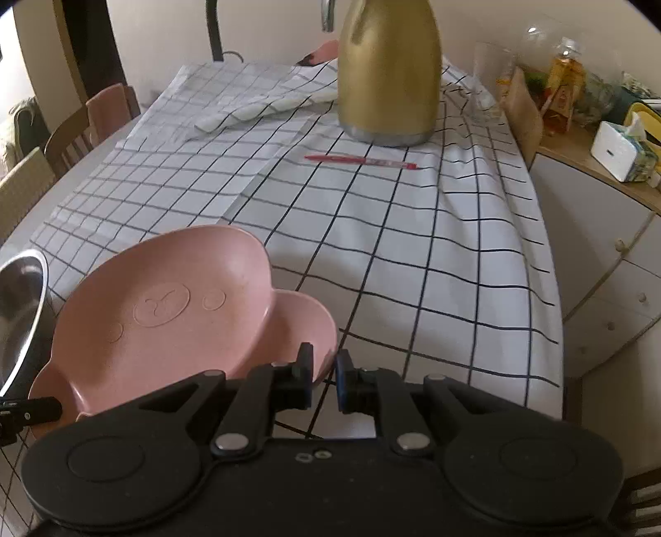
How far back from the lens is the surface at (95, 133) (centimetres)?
around 77 centimetres

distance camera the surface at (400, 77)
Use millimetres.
around 310 millimetres

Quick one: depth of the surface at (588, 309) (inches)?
around 22 inches

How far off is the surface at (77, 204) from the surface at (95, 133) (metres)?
around 0.72 metres

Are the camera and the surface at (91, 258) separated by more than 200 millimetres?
yes

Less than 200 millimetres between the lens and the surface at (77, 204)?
no

